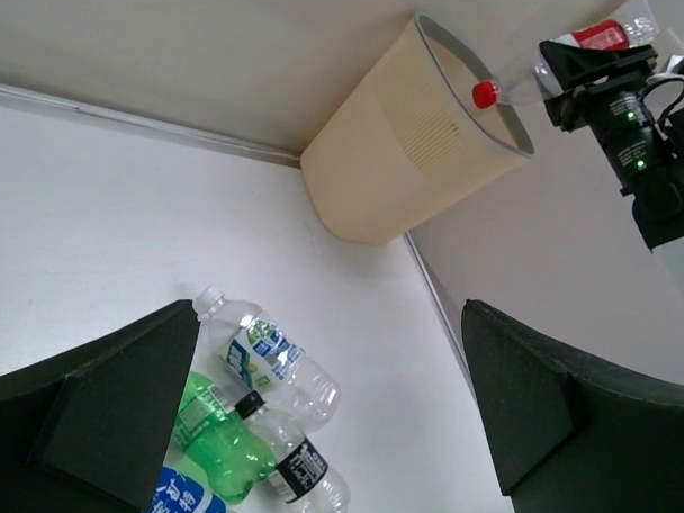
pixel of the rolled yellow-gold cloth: not visible
pixel of the bin: <398, 164>
farthest of the spot at <74, 494> and the spot at <203, 330>: the spot at <203, 330>
3D dist the spot at <100, 425> to the spot at <55, 8>: 0.531 m
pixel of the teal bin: teal bin not visible
